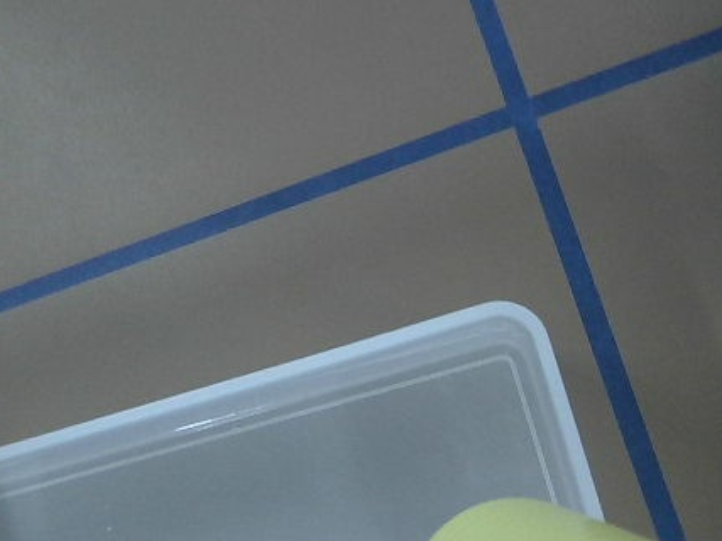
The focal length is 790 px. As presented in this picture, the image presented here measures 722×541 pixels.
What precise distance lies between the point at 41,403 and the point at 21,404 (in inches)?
0.42

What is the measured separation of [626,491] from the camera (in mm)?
308

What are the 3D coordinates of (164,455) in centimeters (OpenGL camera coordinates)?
(-8.7, -8.2, -34.8)

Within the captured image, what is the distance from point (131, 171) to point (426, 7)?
152mm

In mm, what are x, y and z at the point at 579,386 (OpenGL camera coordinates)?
(88, -47, -315)

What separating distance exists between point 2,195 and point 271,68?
14.4cm

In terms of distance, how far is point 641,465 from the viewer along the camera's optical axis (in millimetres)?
307

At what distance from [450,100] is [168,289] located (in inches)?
5.92

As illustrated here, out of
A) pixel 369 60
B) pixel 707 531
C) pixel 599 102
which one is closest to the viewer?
pixel 707 531

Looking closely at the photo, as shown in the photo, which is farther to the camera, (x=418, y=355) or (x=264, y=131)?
(x=264, y=131)

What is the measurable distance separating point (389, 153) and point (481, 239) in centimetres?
5.4

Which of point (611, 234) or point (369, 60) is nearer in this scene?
point (611, 234)

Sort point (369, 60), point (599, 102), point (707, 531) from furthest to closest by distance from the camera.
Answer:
point (369, 60), point (599, 102), point (707, 531)

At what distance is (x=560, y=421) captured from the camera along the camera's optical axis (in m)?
0.31

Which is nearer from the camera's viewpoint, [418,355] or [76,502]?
[418,355]

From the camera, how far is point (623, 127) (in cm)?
32.0

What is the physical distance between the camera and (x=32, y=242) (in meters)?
0.37

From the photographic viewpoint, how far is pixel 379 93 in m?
0.34

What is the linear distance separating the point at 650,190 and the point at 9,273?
11.42 inches

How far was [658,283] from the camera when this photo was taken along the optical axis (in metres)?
0.31

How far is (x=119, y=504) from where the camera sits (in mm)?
350

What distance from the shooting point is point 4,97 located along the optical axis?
38.1cm

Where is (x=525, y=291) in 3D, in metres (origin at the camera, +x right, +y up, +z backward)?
(0.067, -0.009, -0.323)
